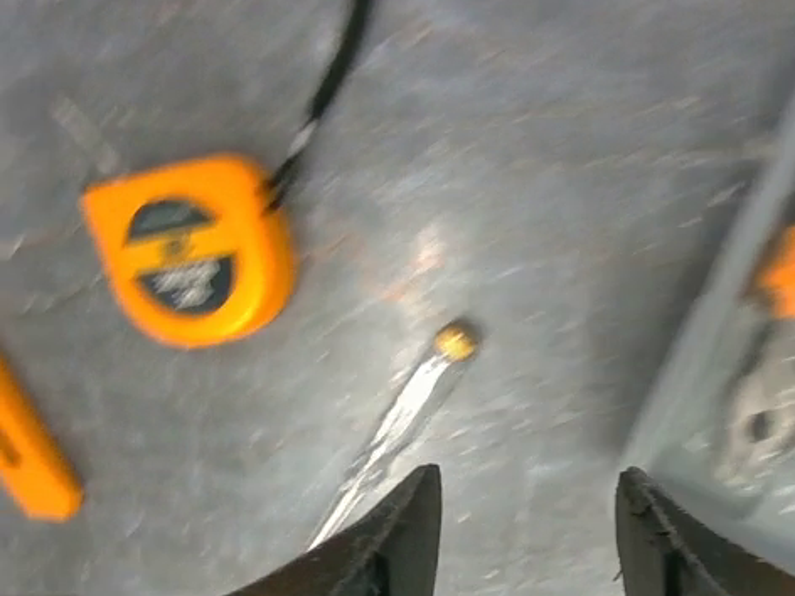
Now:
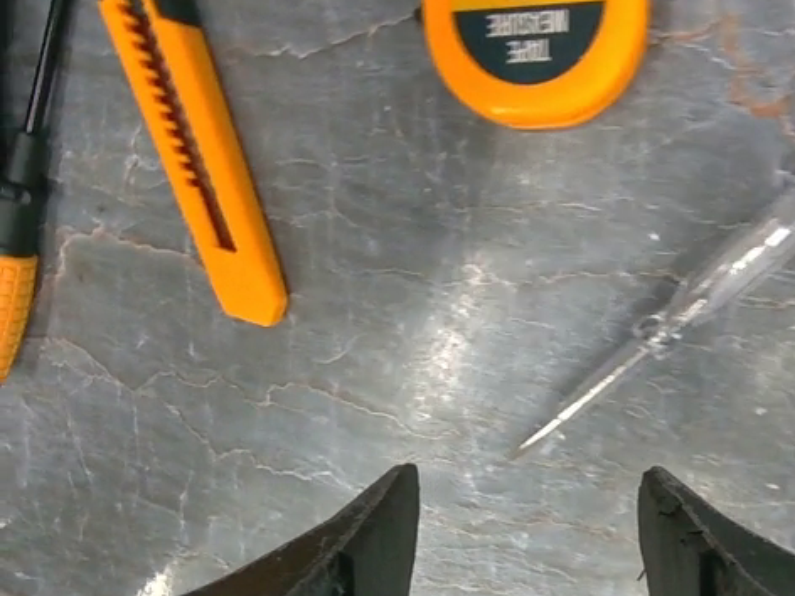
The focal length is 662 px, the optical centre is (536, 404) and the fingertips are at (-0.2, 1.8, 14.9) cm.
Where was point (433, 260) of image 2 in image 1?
[185, 443]
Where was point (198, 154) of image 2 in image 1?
out of view
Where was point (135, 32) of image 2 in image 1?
out of view
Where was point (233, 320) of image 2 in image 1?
[40, 517]
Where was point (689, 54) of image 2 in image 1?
[329, 264]
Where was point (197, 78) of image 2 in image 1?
out of view
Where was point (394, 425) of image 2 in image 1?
[191, 576]
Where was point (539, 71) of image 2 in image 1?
[203, 309]
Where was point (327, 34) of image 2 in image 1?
[60, 290]
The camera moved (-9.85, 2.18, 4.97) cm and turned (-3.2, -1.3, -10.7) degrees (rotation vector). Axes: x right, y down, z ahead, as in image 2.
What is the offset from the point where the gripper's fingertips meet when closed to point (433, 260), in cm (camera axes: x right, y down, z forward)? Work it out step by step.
In image 1: (185, 443)
Lens distortion: small
Without the rotation = (185, 443) rotated by (3.2, 1.3, 10.7) degrees = (206, 342)
Disparity in x = 206 - 433 = -227 px
Pixels from centre = 206 - 536 = -330 px
Depth = (focal length · move right - pixels from centre · move ahead) / disparity = (662 · (-9.85) - (-330) · 4.97) / (-227) = (-6520.7 - (-1640.1)) / (-227) = -4880.6 / (-227) = 21.5 cm
Right of the camera = (x - centre x) · depth / focal length = (433 - 536) · 21.5 / 662 = -3.3 cm
Down from the camera = (y - centre y) · depth / focal length = (260 - 404) · 21.5 / 662 = -4.7 cm
Offset = (right, down, depth) - fingertips = (-3.3, -4.7, 21.5) - (-0.2, 1.8, 14.9) = (-3.1, -6.5, 6.6) cm
Between the fingers? no
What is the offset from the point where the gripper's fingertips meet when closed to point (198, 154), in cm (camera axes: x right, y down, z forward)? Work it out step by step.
In image 1: out of view, so can't triangulate
Depth by eye ≈ 20.9 cm
Right of the camera ≈ -10.8 cm
Down from the camera ≈ -8.0 cm
Offset = (right, down, depth) - fingertips = (-10.8, -8.0, 20.9) - (-0.2, 1.8, 14.9) = (-10.6, -9.8, 6.0) cm
Between the fingers? no
